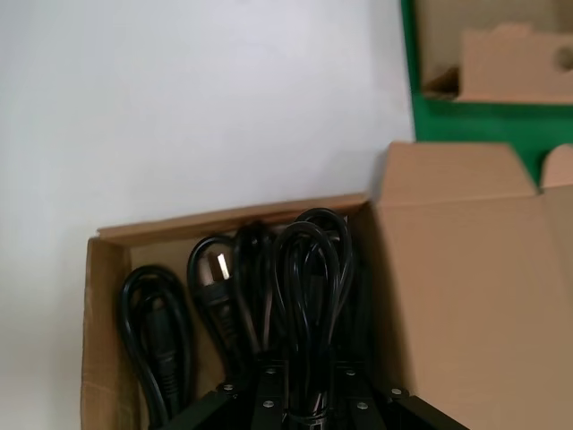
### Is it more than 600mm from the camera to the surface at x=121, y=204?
Nope

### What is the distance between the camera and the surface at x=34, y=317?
260mm

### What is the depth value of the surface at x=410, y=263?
259mm

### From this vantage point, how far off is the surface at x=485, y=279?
273mm

